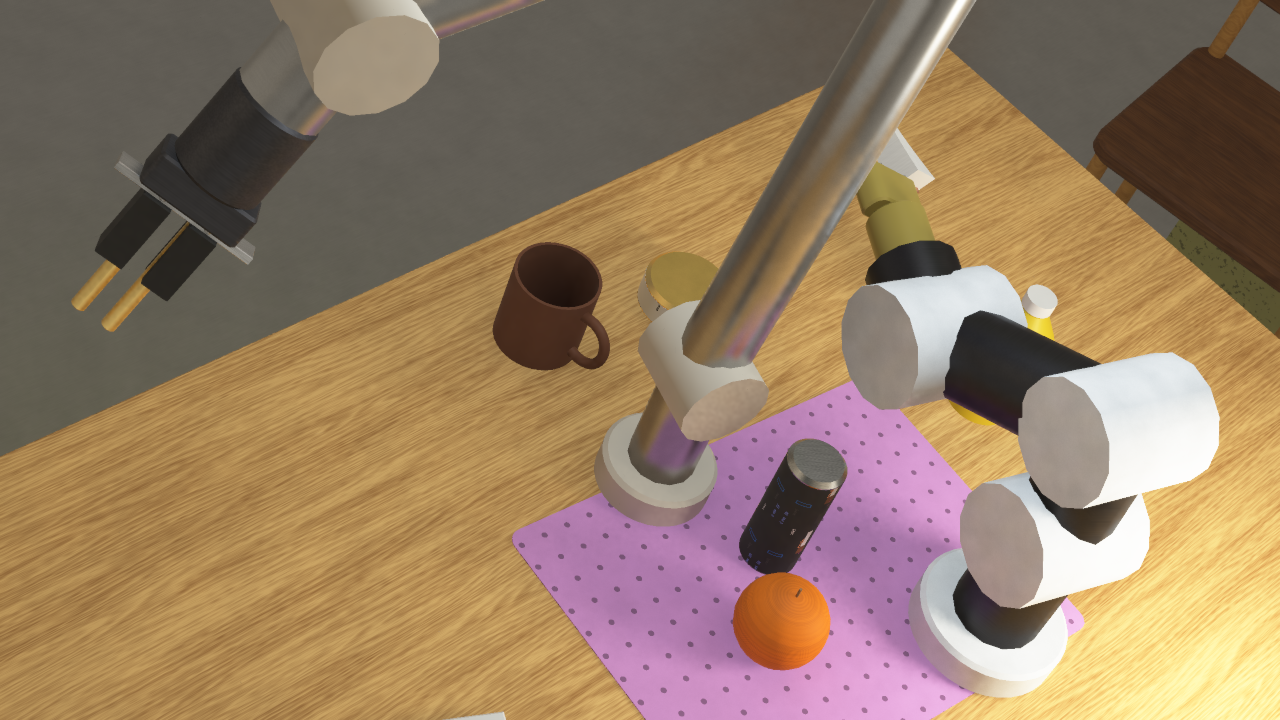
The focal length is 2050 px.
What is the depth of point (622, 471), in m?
1.754
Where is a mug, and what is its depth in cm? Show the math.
Position in the image: (544, 324)
Edge pixels: (551, 242), (551, 369)
Span in pixels = 369 - 242 = 127 px
Real span ≈ 11.5 cm
Distance = focal length × real span / span in pixels = 2050 × 11.5 / 127 = 185.6 cm
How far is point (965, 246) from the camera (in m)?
2.134
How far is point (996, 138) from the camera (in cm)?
227.0
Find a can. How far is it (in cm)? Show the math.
Position in the image: (793, 506)
Edge pixels: (765, 492), (819, 522)
Span in pixels = √((819 - 765)² + (522 - 492)²) = 62 px
Real span ≈ 5.1 cm
Distance = focal length × real span / span in pixels = 2050 × 5.1 / 62 = 168.6 cm
